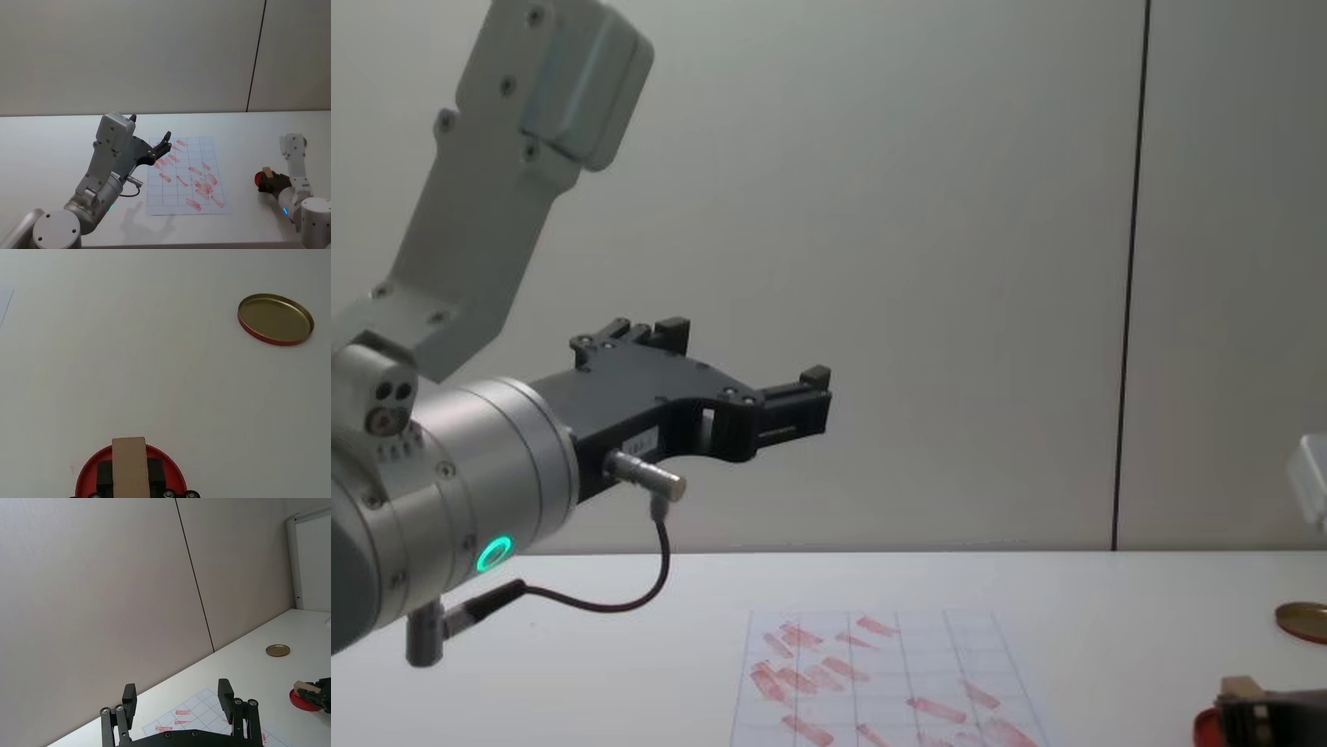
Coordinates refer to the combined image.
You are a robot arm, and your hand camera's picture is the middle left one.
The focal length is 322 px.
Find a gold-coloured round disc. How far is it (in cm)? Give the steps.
Position in the image: (275, 317)
Edges: (237, 310), (313, 329)
Span in pixels = sqrt((313 - 237)**2 + (329 - 310)**2) = 78 px
Actual span ~ 6.7 cm
Distance = focal length * actual span / span in pixels = 322 * 6.7 / 78 = 27.7 cm
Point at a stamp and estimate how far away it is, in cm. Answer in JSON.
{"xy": [133, 489], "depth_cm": 15.3}
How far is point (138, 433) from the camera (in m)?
0.219
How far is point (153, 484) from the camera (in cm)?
15.8
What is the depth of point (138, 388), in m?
0.243
